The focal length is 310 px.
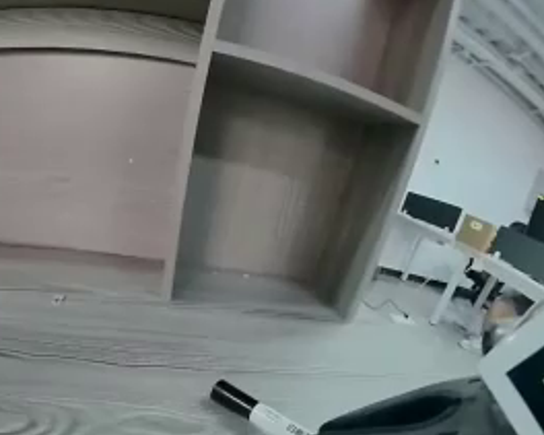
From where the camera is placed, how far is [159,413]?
0.177 metres

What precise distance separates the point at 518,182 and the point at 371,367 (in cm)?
504.0

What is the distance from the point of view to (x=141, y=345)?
9.76 inches

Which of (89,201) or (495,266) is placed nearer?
(89,201)

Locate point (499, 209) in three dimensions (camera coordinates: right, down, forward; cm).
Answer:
(313.9, -31.8, 401.2)

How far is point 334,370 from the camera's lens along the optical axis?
0.943 feet

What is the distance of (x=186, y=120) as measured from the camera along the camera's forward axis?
1.010 feet

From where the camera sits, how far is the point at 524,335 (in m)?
0.076

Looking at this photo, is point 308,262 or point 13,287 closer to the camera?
point 13,287

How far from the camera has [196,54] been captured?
1.324 feet

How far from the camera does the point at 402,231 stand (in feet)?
11.647

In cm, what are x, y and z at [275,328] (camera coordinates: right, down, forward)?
(0.5, 12.5, 33.9)

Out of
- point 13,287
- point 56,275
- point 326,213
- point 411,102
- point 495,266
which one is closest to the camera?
point 13,287

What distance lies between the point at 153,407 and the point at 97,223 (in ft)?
1.064

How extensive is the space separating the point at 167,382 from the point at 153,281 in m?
0.191

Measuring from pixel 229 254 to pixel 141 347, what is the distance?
25.1 centimetres

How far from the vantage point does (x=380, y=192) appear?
1.385 ft

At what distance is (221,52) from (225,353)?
28.5cm

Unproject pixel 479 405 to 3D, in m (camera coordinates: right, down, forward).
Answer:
(0.101, 0.079, 0.113)

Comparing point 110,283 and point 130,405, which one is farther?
point 110,283

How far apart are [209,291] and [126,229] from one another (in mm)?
161

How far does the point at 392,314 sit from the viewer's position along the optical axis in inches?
94.82

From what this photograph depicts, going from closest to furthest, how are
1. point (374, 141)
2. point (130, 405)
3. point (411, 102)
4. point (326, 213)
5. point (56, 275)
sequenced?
point (130, 405) < point (56, 275) < point (411, 102) < point (374, 141) < point (326, 213)
